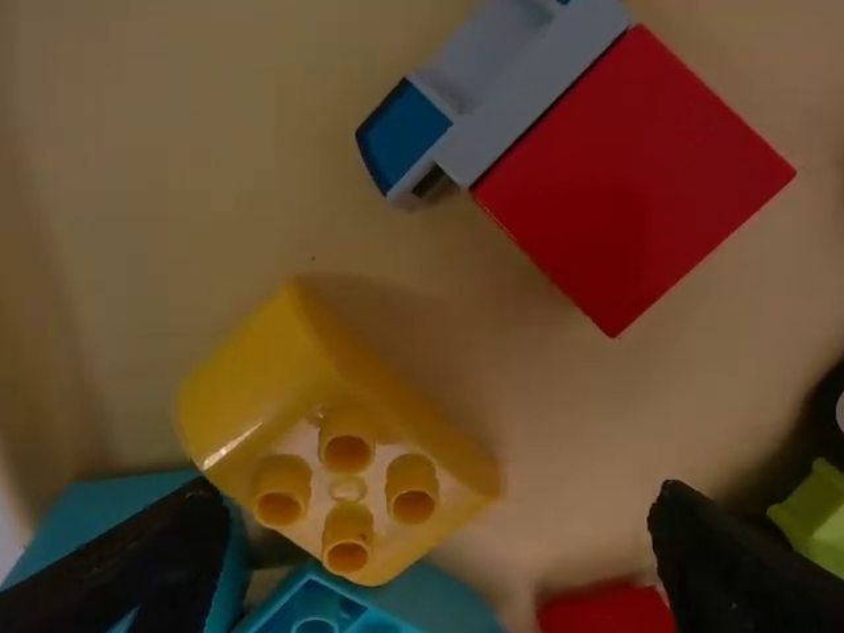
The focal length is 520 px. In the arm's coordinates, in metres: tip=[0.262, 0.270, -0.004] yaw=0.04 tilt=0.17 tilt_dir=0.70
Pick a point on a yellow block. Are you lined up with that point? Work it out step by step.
Yellow block: at (306, 429)
Going straight down, the gripper lands at: (435, 505)
Offset right in the picture ≈ -0.022 m
Offset up in the picture ≈ 0.017 m
Picture right, in the arm's axes = (cos(yaw), sin(yaw)) = (cos(0.04), sin(0.04)) = (0.999, 0.040)
Picture up, in the arm's axes = (-sin(yaw), cos(yaw)) = (-0.040, 0.999)
Move = offset right × picture right + offset up × picture up = -0.022 × (0.999, 0.040) + 0.017 × (-0.040, 0.999) = (-0.023, 0.016) m
New position = tip + move = (0.262, 0.270) + (-0.023, 0.016) = (0.239, 0.286) m
Length of the move = √((-0.023)² + 0.016²) = 0.028 m
Lined up (within 0.02 m)? 0.028 ≥ 0.02, so no
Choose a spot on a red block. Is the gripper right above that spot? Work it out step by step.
Red block: at (640, 172)
Going straight down, the gripper lands at: (435, 505)
Offset right in the picture ≈ 0.028 m
Offset up in the picture ≈ 0.059 m
Picture right, in the arm's axes = (cos(yaw), sin(yaw)) = (cos(0.04), sin(0.04)) = (0.999, 0.040)
Picture up, in the arm's axes = (-sin(yaw), cos(yaw)) = (-0.040, 0.999)
Move = offset right × picture right + offset up × picture up = 0.028 × (0.999, 0.040) + 0.059 × (-0.040, 0.999) = (0.026, 0.060) m
New position = tip + move = (0.262, 0.270) + (0.026, 0.060) = (0.288, 0.330) m
Length of the move = √(0.026² + 0.060²) = 0.065 m
Lined up (within 0.02 m)? 0.065 ≥ 0.02, so no
